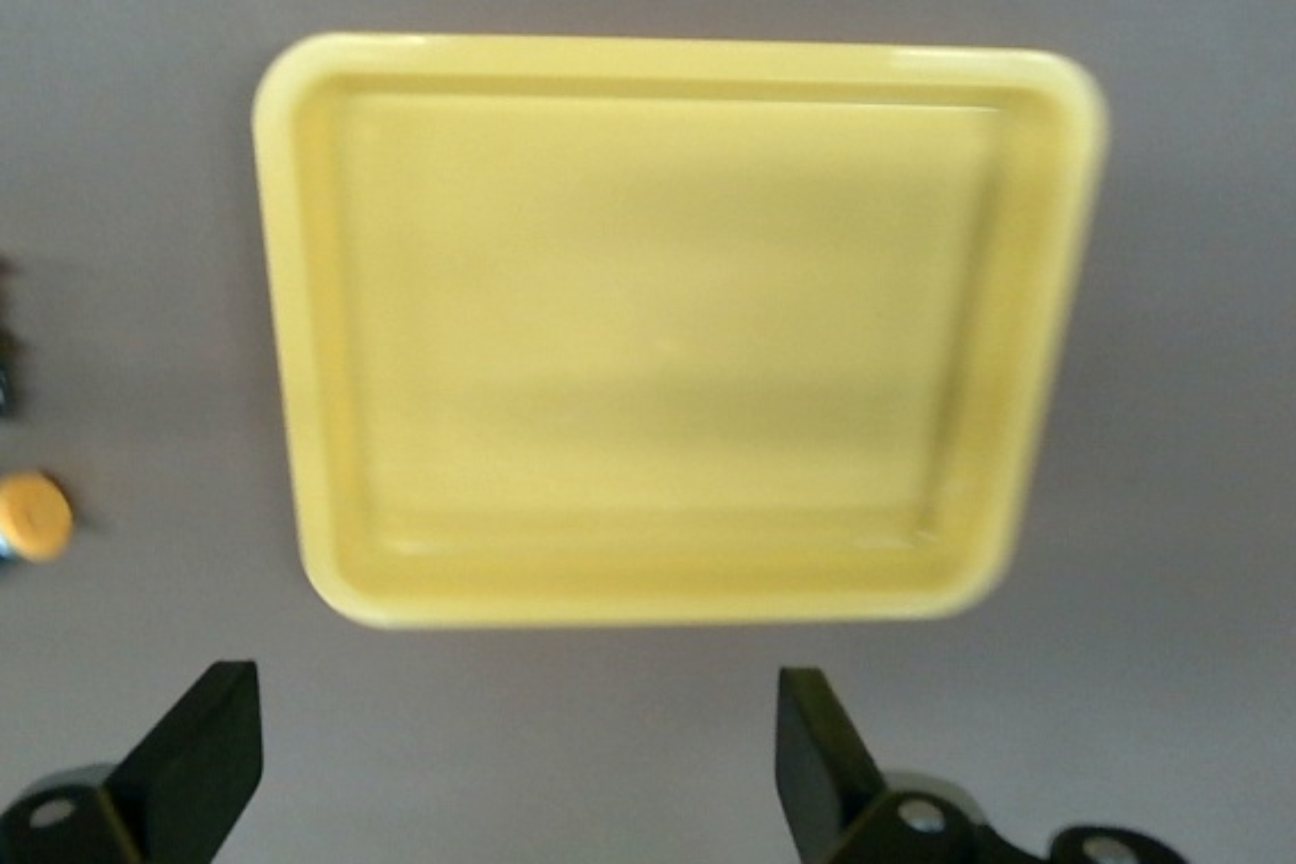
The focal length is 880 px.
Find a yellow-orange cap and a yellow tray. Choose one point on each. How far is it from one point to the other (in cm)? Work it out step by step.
Yellow-orange cap: pixel (28, 505), depth ~ 38.9 cm
Yellow tray: pixel (665, 330), depth ~ 39.4 cm
Offset across the image ~ 29.5 cm
Depth offset = 39.4 - 38.9 = 0.5 cm
Distance = sqrt(offset across the image**2 + depth offset**2) = sqrt(29.5**2 + 0.5**2) = 29.5 cm
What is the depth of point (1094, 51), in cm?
35.9
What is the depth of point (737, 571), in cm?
43.3
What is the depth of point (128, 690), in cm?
45.2
